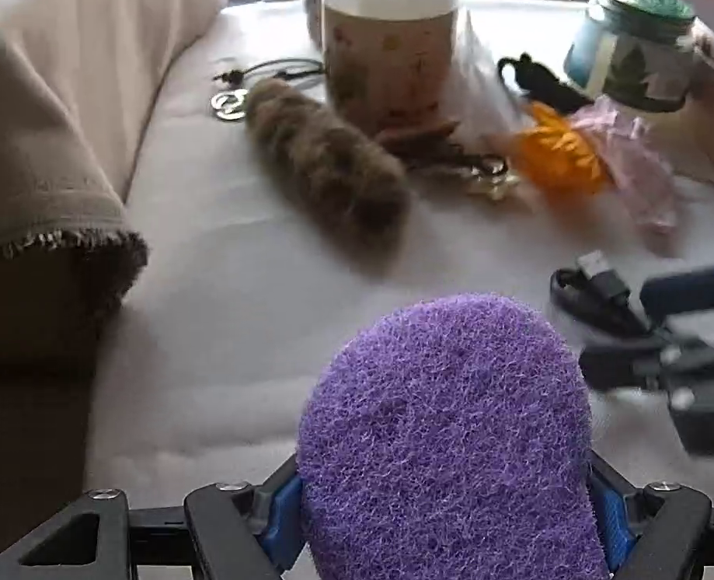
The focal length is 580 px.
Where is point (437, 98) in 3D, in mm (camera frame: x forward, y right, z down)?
(296, 41, -103)

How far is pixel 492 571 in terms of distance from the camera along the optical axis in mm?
100

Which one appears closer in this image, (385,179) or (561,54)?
(385,179)

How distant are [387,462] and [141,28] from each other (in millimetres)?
323

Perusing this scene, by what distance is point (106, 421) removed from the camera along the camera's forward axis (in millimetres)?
198

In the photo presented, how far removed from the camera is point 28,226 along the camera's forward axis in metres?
0.17

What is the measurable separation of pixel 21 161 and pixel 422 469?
0.551 feet

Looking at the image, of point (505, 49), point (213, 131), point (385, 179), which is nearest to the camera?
point (385, 179)

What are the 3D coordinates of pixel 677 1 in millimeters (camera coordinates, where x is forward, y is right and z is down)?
(286, 191, -185)

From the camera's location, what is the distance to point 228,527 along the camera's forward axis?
0.08m

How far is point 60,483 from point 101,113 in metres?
0.18

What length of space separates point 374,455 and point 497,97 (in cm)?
24.3

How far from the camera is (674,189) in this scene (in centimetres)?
26.2

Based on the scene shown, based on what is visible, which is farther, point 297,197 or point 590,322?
point 297,197

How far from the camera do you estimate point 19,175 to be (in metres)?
0.17

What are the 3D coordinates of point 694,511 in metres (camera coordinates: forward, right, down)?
(0.077, 0.054, 0.036)

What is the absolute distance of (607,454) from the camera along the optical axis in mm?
182

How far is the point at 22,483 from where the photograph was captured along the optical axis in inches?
7.30

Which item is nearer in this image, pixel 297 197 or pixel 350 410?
pixel 350 410

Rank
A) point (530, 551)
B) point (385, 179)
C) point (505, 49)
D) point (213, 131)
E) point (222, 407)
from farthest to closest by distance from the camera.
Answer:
point (505, 49), point (213, 131), point (385, 179), point (222, 407), point (530, 551)

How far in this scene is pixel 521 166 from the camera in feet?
0.93

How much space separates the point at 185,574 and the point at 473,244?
17.8 centimetres

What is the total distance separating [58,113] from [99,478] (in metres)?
0.13
